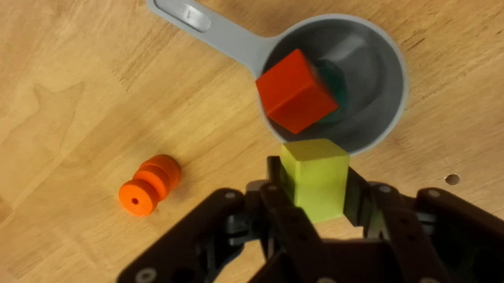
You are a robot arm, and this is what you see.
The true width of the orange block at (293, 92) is 3 cm.
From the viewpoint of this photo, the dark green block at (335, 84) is 20 cm away.
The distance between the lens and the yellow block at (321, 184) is 14 cm.
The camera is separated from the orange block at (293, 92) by 16 cm.
